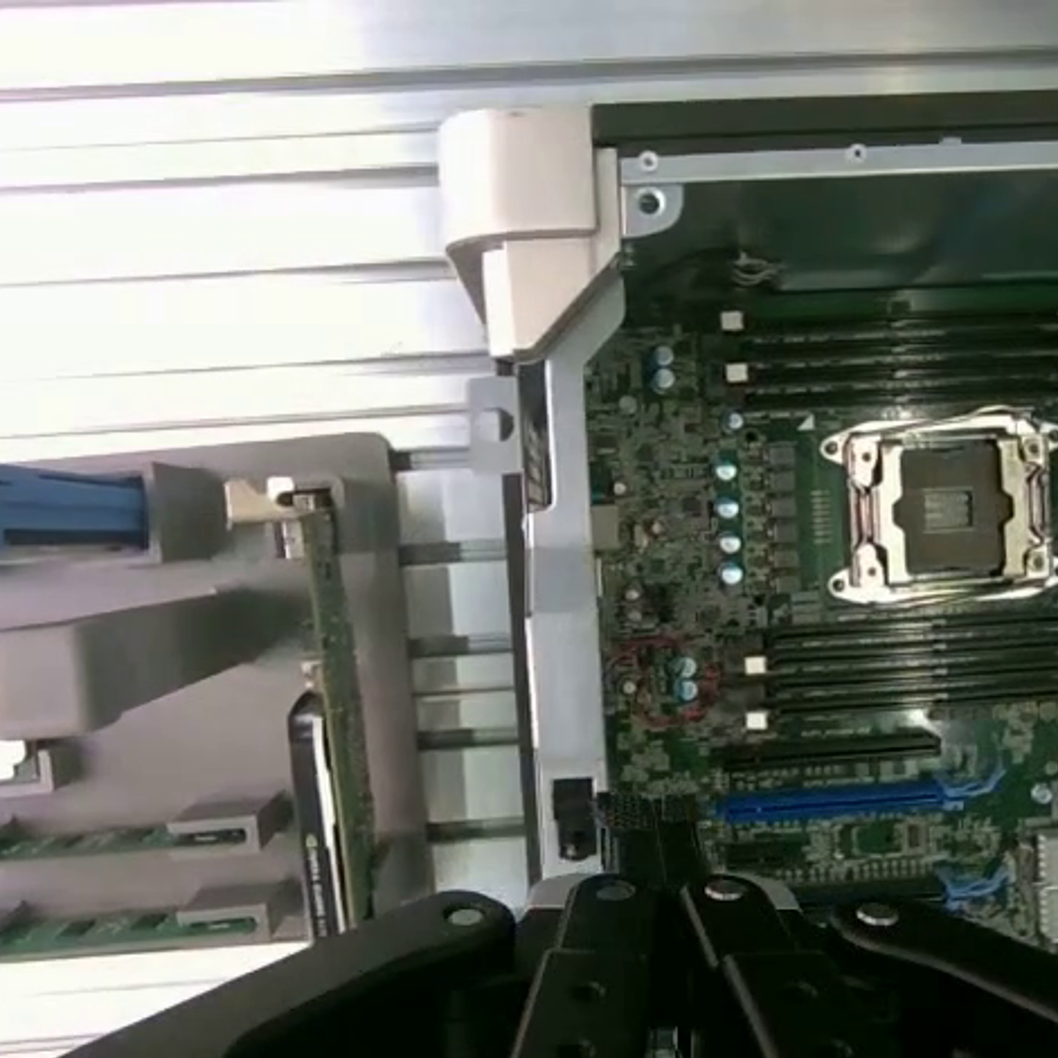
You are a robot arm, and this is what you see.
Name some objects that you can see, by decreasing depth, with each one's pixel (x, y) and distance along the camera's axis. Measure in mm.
blue plastic part: [960, 890]; 359 mm
blue plastic part: [764, 807]; 359 mm

